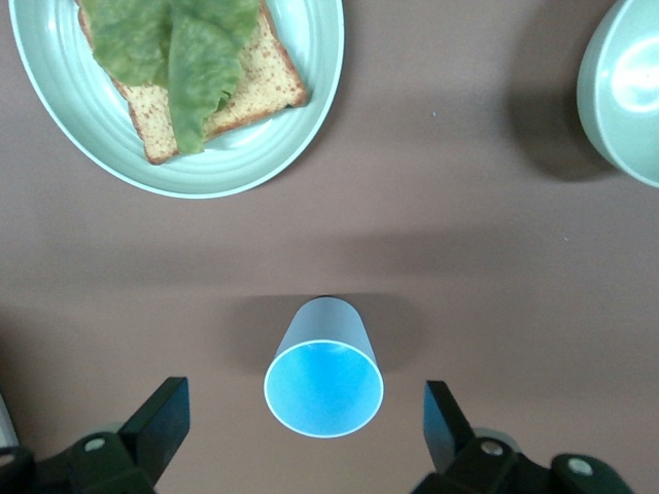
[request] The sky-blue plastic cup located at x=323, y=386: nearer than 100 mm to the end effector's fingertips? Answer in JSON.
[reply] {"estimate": false}
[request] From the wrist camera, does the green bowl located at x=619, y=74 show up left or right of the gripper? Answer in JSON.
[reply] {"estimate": "right"}
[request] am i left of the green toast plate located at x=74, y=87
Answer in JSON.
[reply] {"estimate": false}
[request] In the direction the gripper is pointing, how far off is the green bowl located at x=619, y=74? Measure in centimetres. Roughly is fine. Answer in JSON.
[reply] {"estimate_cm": 11}
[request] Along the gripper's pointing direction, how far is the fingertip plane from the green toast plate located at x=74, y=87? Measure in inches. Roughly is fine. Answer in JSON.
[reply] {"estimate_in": 4}
